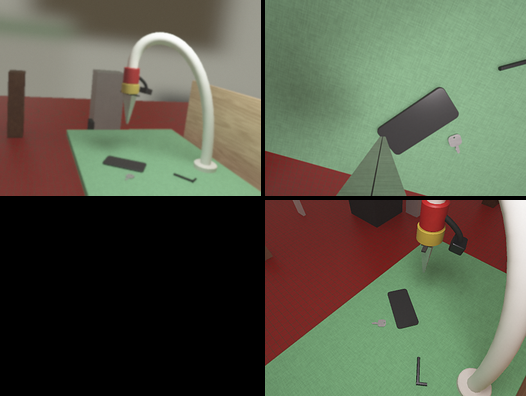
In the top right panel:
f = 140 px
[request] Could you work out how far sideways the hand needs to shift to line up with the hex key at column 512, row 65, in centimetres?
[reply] right by 23.2cm
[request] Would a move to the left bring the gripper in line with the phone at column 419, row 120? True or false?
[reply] false
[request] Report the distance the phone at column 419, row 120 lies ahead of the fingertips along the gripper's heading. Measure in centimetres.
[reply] roughly 13.4cm
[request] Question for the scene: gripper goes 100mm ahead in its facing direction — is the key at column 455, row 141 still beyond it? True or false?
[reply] true
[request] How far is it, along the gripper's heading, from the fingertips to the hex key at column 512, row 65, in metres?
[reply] roughly 0.140m
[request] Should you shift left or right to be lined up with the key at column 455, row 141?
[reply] right
